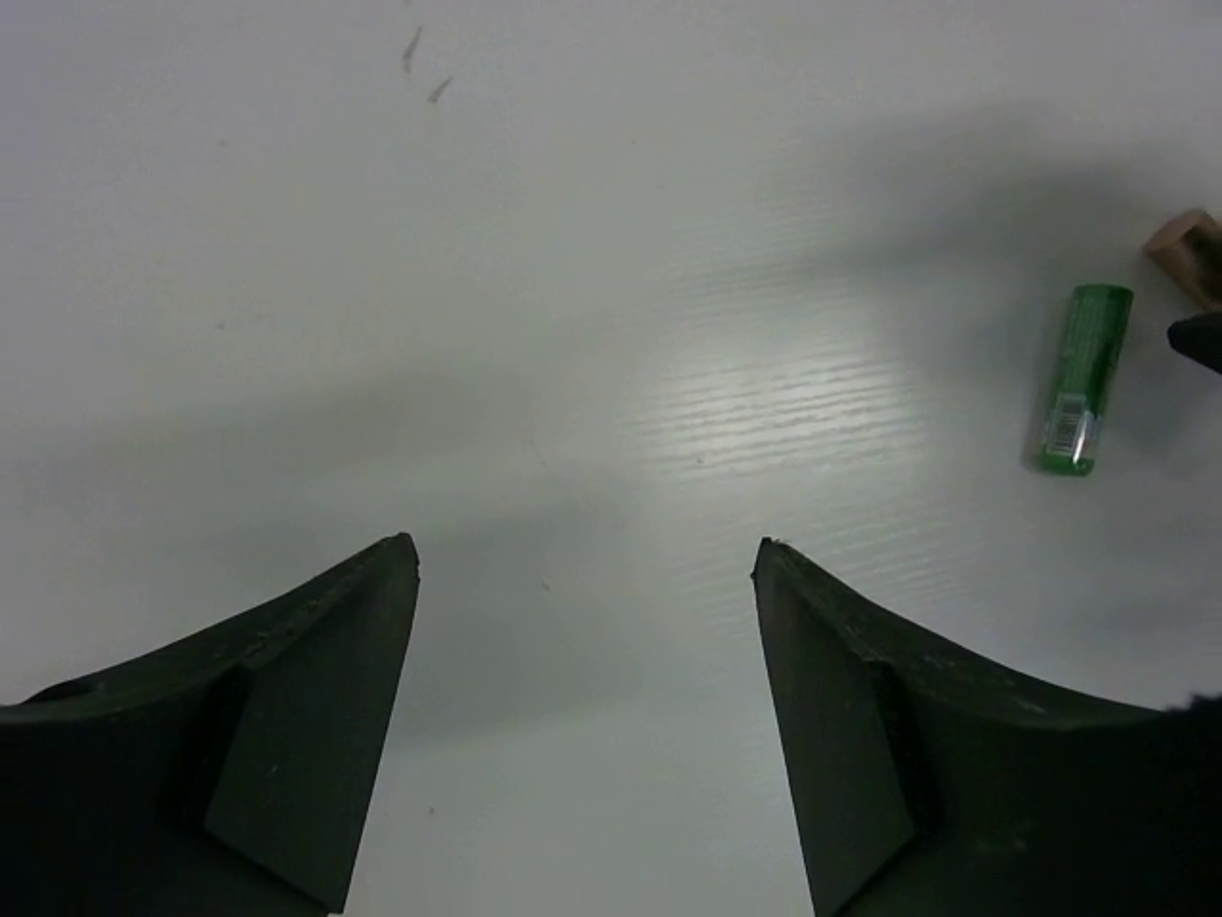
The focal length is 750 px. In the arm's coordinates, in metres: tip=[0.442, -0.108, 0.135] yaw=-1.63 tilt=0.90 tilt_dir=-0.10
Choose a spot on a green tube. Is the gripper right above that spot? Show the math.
Green tube: at (1096, 323)
Going straight down, the gripper lands at: (581, 519)
Gap right in the picture ≈ 0.183 m
Gap up in the picture ≈ 0.069 m
Picture right, in the arm's axes = (cos(yaw), sin(yaw)) = (cos(-1.63), sin(-1.63)) = (-0.059, -0.998)
Picture up, in the arm's axes = (-sin(yaw), cos(yaw)) = (0.998, -0.059)
Move = gap right × picture right + gap up × picture up = 0.183 × (-0.059, -0.998) + 0.069 × (0.998, -0.059) = (0.058, -0.187) m
Goal = tip + move = (0.442, -0.108) + (0.058, -0.187) = (0.500, -0.295) m
Length of the move = √(0.058² + (-0.187)²) = 0.196 m
Lined up (within 0.02 m)? 0.196 ≥ 0.02, so no
